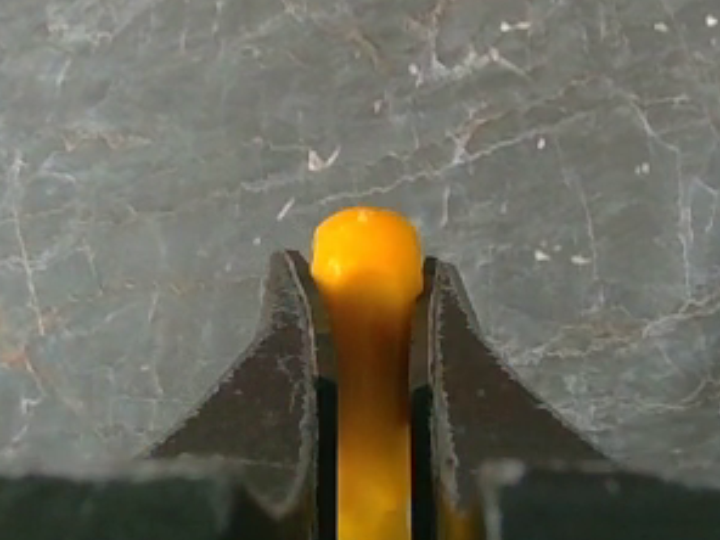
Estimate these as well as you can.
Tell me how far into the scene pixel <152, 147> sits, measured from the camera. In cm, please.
Roughly 33.9 centimetres from the viewpoint.
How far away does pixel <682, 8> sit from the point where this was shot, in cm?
It's about 24.9 centimetres away.
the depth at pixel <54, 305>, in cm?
33.6 centimetres, roughly.
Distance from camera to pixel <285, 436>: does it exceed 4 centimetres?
Yes.
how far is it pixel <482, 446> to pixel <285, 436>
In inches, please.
~0.7 inches
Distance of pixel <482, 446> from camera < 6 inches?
Yes.
